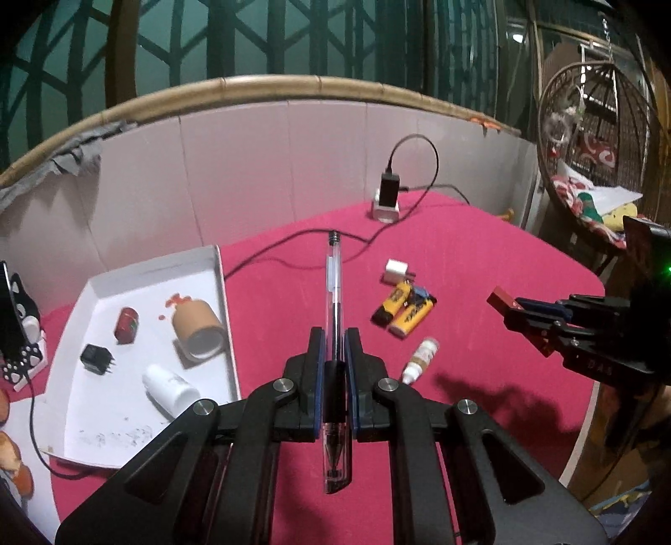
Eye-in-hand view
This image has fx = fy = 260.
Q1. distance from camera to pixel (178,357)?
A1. 24.3 cm

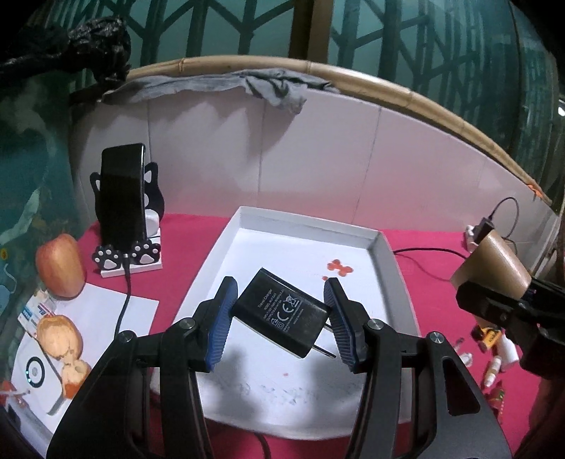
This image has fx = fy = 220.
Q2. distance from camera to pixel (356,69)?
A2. 43.7 cm

